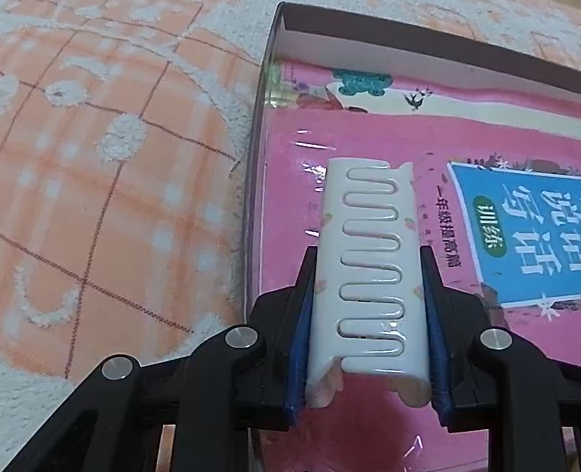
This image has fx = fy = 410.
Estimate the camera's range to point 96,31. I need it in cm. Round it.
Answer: Approximately 22 cm.
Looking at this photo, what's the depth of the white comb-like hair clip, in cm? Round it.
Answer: Roughly 10 cm.
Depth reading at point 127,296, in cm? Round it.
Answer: That's 15 cm.
